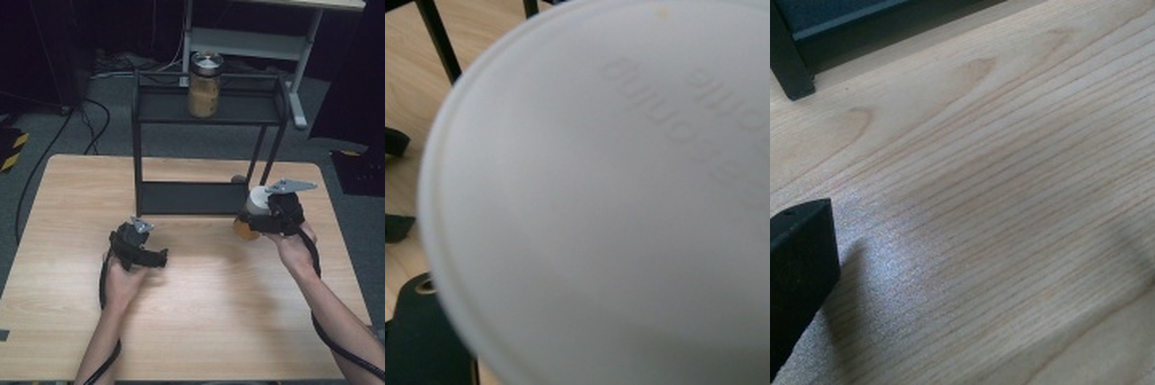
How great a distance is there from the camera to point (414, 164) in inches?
11.53

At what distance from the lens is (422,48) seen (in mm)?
393

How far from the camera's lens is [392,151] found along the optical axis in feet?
0.929

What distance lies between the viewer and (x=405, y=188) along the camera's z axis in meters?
0.279

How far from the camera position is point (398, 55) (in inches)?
15.32

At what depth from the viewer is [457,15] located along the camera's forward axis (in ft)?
1.407

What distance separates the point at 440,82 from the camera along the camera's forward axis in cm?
35.5
